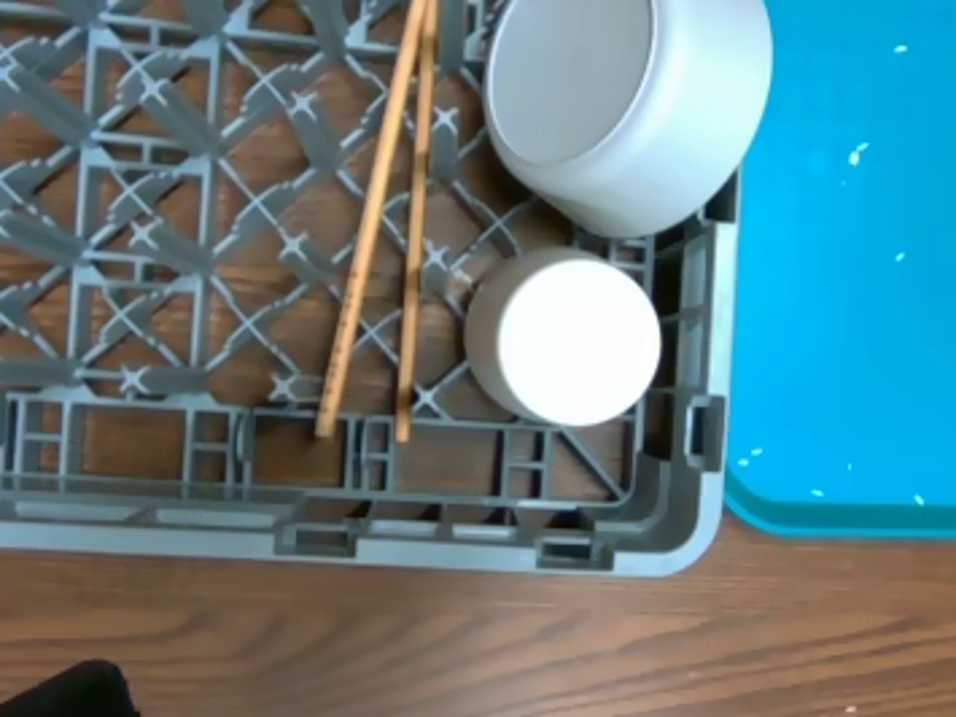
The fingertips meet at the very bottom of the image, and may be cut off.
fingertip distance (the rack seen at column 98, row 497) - 31.5 centimetres
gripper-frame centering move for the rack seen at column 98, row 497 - left: 18.5 centimetres, down: 11.7 centimetres
